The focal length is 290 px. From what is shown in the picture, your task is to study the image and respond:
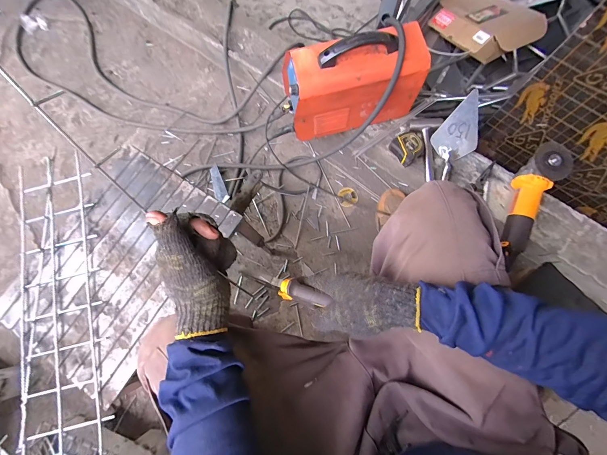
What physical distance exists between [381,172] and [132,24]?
1074mm

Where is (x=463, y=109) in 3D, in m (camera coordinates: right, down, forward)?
(0.418, -0.308, 0.750)

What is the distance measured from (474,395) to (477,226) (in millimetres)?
199

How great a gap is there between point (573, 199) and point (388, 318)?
0.869 meters

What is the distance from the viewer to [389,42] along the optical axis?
2.057ft

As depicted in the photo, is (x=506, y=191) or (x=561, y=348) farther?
(x=506, y=191)

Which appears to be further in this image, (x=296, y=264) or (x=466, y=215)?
(x=296, y=264)

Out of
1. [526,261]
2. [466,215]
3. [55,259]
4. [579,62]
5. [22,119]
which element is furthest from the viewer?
[22,119]

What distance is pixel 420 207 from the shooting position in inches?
14.38

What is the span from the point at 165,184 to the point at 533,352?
1.794 ft

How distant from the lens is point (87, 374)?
0.437m

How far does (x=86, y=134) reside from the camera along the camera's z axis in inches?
38.47

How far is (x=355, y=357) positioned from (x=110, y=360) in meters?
0.371

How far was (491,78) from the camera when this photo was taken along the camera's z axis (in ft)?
4.205

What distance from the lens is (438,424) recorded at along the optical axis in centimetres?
35.2

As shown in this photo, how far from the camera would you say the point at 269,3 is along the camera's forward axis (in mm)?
1408

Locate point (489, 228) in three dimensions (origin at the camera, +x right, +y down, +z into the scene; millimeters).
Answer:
(243, 2, 376)

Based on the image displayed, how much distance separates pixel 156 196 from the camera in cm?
49.1

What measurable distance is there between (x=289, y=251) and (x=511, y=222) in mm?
593

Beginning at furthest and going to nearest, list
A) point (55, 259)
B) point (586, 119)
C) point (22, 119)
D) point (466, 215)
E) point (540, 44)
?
1. point (540, 44)
2. point (22, 119)
3. point (586, 119)
4. point (55, 259)
5. point (466, 215)

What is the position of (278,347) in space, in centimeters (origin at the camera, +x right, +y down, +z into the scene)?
(-3.6, 17.3, 41.2)

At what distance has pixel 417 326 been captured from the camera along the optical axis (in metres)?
0.319

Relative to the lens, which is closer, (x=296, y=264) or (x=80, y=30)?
(x=296, y=264)
